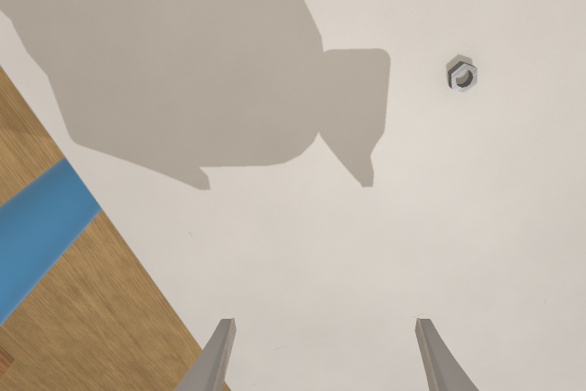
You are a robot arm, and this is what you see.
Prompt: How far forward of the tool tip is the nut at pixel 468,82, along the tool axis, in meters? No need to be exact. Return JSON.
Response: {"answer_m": 0.06}

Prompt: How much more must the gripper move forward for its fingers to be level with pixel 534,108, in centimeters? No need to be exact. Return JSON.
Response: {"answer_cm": 6}

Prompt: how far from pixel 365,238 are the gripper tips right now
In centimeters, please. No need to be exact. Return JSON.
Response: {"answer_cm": 7}

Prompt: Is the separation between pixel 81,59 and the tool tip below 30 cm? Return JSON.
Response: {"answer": true}

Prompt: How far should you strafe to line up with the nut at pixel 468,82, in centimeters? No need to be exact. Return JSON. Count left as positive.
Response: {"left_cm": -6}

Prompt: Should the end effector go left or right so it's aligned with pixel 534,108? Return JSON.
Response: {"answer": "right"}

